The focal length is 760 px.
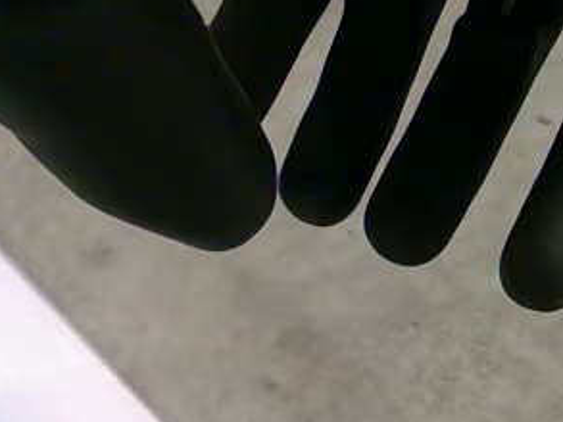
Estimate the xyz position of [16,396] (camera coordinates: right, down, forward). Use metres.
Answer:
(-0.209, 0.146, 0.592)

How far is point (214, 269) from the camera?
702 mm

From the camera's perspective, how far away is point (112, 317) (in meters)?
0.729

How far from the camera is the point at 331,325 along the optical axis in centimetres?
68.3

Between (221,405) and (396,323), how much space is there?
18.7cm

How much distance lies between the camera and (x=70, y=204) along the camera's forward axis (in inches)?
28.63

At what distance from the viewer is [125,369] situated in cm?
73.1

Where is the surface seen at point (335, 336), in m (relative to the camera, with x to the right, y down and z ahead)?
(0.049, 0.115, 0.683)

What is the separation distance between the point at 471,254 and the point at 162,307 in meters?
0.290

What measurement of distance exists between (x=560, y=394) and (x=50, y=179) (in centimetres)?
50.7

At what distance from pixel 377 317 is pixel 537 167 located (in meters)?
0.188

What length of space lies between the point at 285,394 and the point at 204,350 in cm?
8.7

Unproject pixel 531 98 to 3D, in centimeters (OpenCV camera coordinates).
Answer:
(20.7, -9.2, 63.1)

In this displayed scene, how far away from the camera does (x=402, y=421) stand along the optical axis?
2.220 feet

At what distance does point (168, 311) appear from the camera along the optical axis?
716 mm

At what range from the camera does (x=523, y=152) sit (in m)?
0.635

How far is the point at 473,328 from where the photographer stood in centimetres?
65.6
